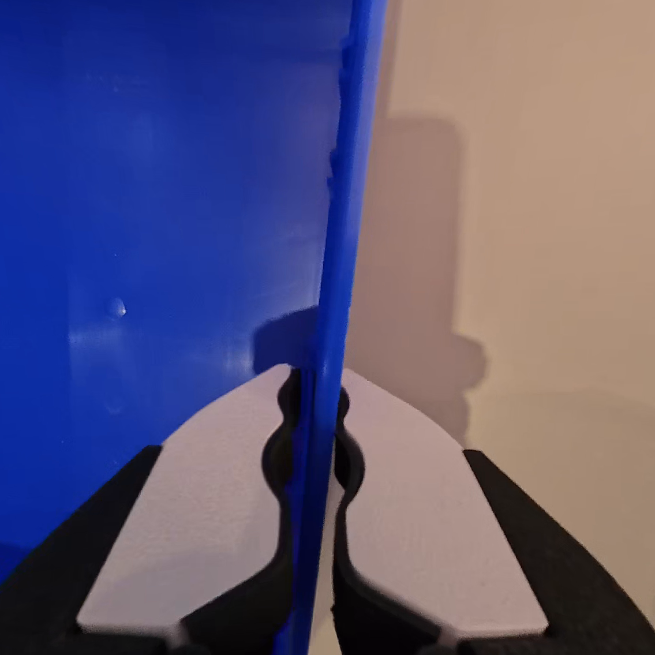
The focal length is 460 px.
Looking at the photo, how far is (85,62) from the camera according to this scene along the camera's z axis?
0.666 ft

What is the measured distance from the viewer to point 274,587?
0.063 meters

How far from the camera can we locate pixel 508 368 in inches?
7.69

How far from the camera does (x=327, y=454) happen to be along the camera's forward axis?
0.113 meters

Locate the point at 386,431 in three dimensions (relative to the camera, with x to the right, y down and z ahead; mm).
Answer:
(13, 23, 98)

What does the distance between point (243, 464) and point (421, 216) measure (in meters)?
0.140

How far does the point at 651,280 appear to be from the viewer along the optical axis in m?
0.189

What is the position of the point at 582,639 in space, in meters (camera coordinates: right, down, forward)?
(0.034, 0.042, 0.056)

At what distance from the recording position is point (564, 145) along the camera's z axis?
190 mm

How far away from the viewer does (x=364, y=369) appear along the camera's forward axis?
0.201m

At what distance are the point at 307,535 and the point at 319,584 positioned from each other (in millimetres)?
116

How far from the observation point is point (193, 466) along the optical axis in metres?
0.085

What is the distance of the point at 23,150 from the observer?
0.207 m

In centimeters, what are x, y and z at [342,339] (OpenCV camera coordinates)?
(0.3, 0.4, 11.2)
